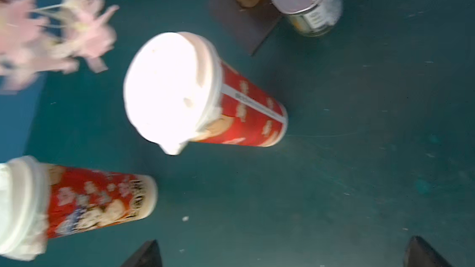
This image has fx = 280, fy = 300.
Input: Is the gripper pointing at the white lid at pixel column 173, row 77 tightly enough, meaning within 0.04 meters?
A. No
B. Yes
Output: A.
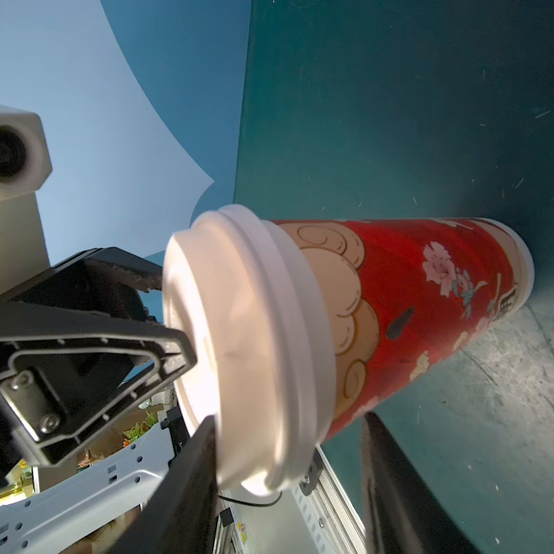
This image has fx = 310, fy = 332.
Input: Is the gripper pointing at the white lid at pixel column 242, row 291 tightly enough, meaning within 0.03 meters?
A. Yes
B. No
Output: B.
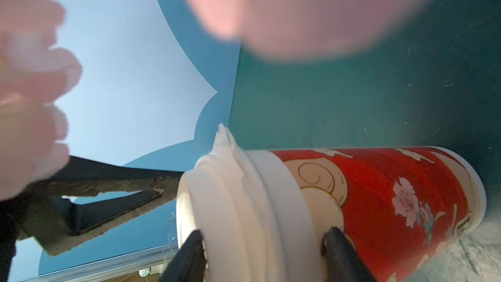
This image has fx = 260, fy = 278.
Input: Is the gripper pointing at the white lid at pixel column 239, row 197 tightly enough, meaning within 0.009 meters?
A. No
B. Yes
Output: A.
